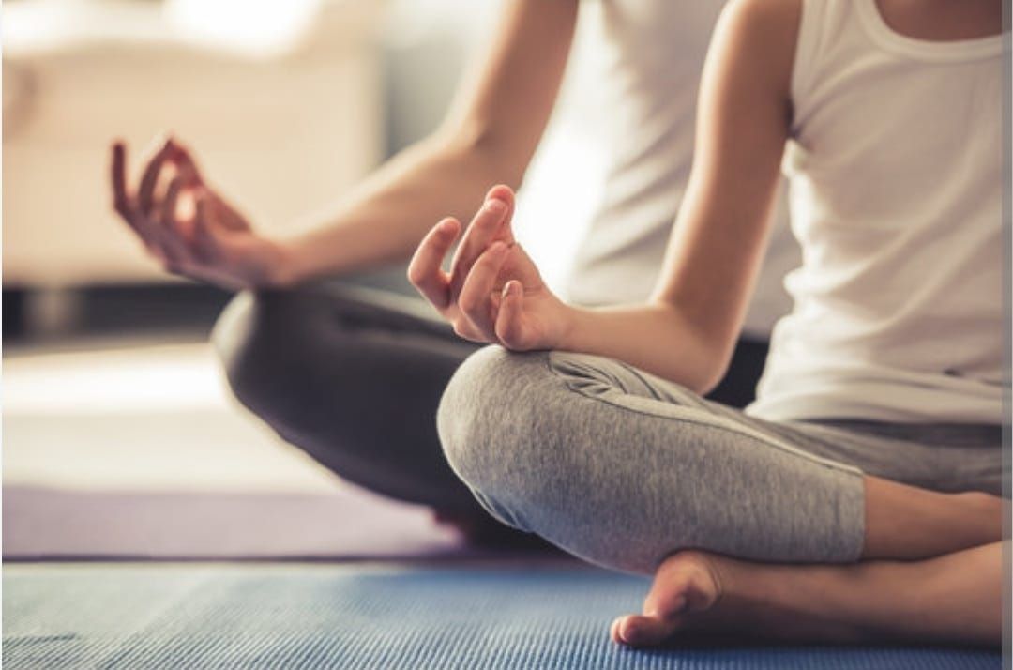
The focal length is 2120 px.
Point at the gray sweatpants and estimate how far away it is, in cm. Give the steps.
Pixel: (681, 464)
Endpoints: (442, 440), (997, 493)
Apparent span = √((997 − 442)² + (493 − 440)²) = 558 px
Actual span ≈ 34.2 cm
Distance from the camera = focal length × actual span / apparent span = 2120 × 34.2 / 558 = 129.9 cm
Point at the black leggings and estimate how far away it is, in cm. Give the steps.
Pixel: (370, 382)
Endpoints: (225, 362), (739, 406)
Apparent span = √((739 − 225)² + (406 − 362)²) = 516 px
Actual span ≈ 40.7 cm
Distance from the camera = focal length × actual span / apparent span = 2120 × 40.7 / 516 = 167.2 cm
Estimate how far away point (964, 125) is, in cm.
139.6
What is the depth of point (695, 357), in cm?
138.5
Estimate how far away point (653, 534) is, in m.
1.299
